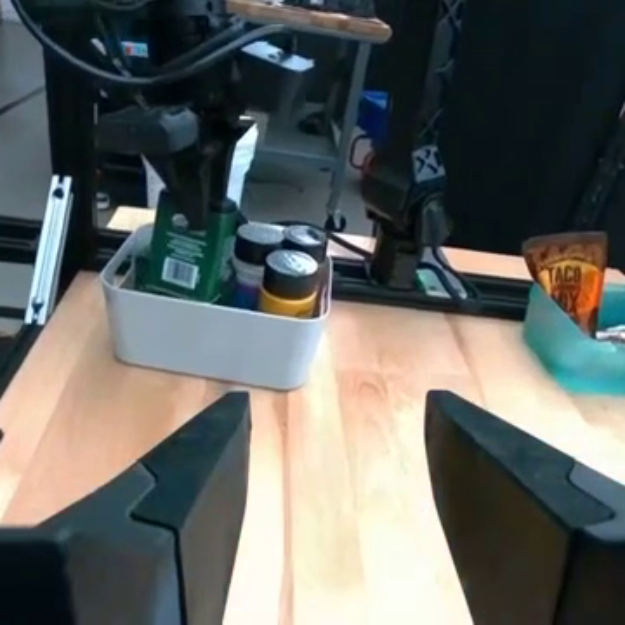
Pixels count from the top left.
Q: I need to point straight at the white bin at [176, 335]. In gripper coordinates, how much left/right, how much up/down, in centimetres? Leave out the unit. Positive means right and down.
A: -10.0, 12.6
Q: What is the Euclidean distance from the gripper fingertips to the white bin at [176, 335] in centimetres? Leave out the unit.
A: 37.4
